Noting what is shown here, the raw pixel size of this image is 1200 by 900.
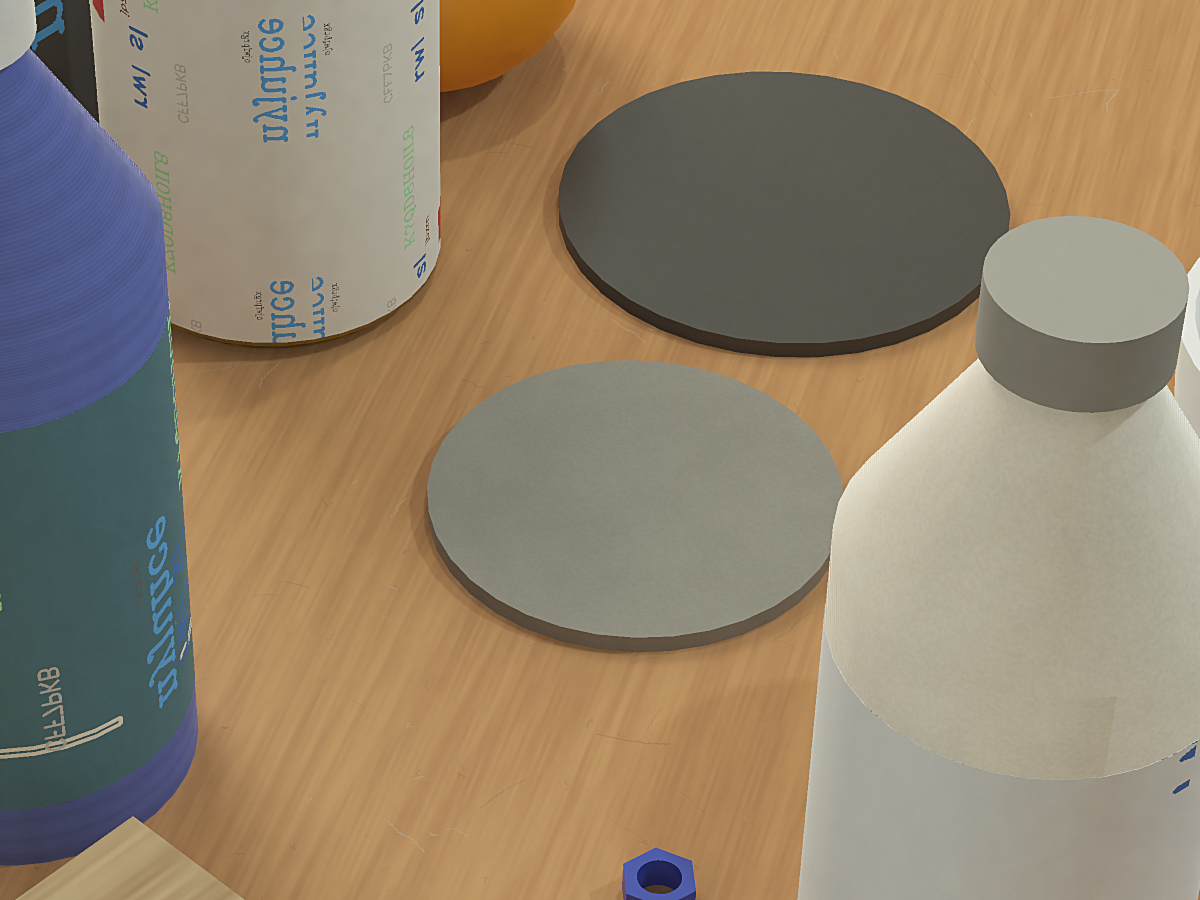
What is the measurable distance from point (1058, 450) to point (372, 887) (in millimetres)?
193

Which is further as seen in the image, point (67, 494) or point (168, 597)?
point (168, 597)

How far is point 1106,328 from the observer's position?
1.656 feet

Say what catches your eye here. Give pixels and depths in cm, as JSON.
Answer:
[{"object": "bottle", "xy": [1023, 605], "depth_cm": 52.1}]

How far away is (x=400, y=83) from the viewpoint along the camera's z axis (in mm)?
738

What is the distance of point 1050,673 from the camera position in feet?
1.71

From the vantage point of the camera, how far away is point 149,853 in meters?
0.63

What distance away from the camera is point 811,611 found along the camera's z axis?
2.338 feet

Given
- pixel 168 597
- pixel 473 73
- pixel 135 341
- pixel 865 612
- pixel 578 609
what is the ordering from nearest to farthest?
pixel 865 612, pixel 135 341, pixel 168 597, pixel 578 609, pixel 473 73

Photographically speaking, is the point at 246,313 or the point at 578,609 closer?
the point at 578,609

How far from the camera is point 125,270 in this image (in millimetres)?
588

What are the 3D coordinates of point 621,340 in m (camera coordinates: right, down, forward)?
(0.005, -0.024, 0.777)

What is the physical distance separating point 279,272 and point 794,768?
0.533ft

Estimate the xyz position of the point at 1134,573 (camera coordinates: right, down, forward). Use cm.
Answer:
(7.9, 1.8, 52.1)

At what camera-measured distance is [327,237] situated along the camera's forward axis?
2.460 ft

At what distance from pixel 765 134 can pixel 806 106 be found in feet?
0.05

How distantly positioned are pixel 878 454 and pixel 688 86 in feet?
1.00

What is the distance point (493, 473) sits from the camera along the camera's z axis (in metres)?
0.74
